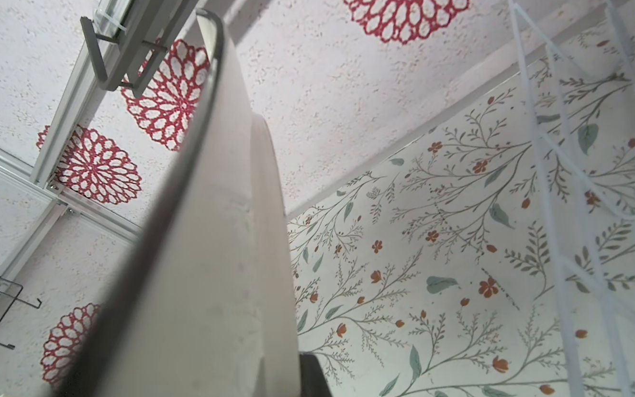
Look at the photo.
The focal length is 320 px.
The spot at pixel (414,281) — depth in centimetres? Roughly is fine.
37 cm
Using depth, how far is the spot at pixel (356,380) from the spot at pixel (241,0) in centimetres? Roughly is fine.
45 cm
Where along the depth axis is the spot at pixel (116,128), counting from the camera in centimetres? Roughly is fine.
55 cm
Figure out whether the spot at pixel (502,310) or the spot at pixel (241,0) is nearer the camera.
The spot at pixel (502,310)
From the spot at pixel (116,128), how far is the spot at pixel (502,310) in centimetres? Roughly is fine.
61 cm
